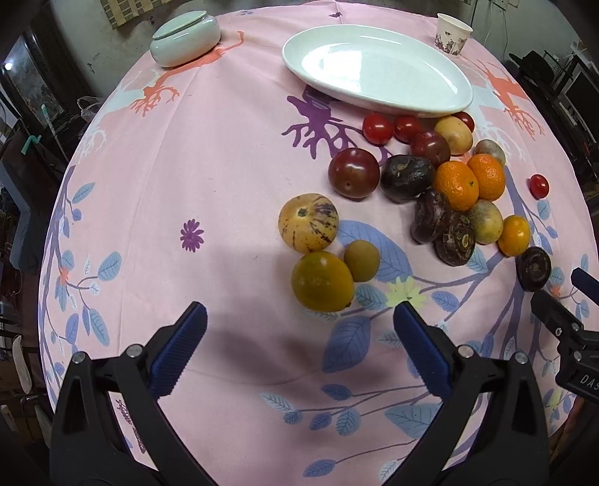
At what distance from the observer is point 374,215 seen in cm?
18.0

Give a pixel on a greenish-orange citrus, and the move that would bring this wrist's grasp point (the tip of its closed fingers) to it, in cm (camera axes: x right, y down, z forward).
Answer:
(321,280), offset (1.3, -1.0, 0.0)

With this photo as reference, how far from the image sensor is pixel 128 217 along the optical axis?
7.48 inches

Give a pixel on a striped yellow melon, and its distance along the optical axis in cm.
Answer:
(308,222), 14.7 cm

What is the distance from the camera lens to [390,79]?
0.753 feet

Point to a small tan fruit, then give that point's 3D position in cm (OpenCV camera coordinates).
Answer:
(361, 260), at (4.1, 1.5, 14.8)

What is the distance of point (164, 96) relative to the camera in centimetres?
25.2

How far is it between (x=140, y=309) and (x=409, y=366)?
0.746ft

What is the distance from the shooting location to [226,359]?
0.484ft

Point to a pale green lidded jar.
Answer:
(185, 37)

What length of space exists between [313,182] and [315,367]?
5.79 inches

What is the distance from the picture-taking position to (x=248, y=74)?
24.9 centimetres

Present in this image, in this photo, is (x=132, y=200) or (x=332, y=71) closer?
(x=132, y=200)

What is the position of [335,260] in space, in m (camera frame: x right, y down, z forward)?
(0.021, 0.014, 0.137)

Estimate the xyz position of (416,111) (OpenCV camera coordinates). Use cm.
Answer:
(10.9, -11.8, 17.2)

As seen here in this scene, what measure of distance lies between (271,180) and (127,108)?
12.19 inches

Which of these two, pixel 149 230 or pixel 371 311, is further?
pixel 149 230

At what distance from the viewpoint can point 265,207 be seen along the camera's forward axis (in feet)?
0.610

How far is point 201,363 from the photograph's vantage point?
0.482 feet

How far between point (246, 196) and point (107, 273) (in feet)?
0.551

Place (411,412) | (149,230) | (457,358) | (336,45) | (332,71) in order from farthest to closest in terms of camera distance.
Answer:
(336,45), (332,71), (149,230), (411,412), (457,358)
